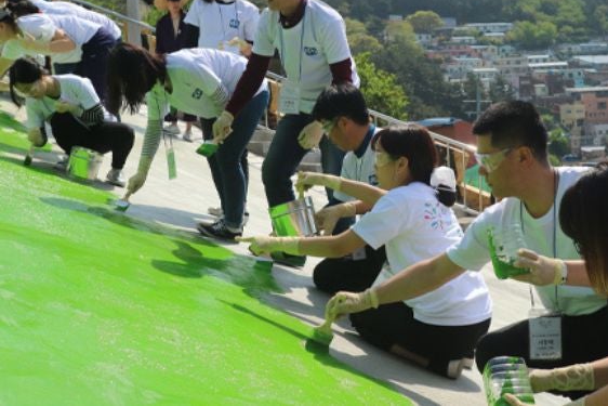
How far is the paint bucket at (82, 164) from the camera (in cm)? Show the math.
Edges: (68, 160), (100, 167)
Physical size: about 24.7 cm
Size in pixels = sqrt((100 - 68)^2 + (167 - 160)^2) = 33 px
Focal length: about 1200 px
Distance from the camera = focal length * physical size / size in pixels = 1200 * 24.7 / 33 = 898.2 cm
